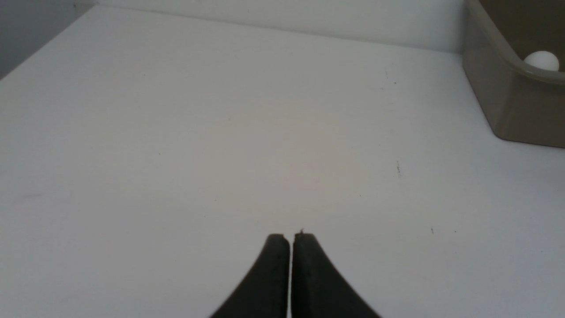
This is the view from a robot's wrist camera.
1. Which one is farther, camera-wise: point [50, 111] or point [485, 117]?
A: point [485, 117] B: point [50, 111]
A
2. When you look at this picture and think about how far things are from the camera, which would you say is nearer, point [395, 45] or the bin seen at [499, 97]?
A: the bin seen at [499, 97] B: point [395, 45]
A
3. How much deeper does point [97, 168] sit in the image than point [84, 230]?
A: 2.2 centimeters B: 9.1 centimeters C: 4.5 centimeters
C
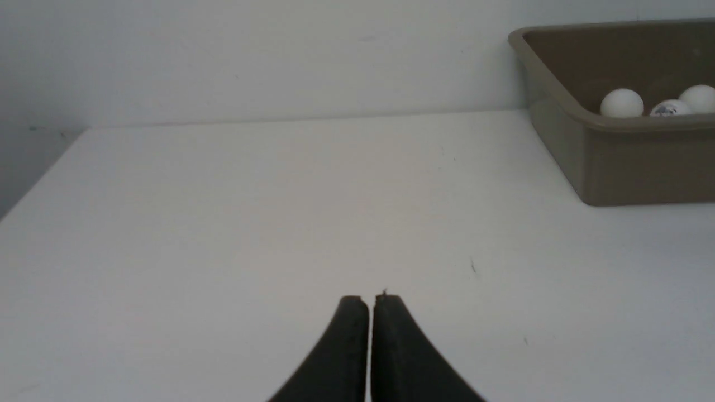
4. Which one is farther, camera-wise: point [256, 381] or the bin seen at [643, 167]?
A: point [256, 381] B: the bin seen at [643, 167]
B
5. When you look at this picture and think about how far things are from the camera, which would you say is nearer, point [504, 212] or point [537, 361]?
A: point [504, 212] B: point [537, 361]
B
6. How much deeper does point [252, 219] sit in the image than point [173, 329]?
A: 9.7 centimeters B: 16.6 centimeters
A
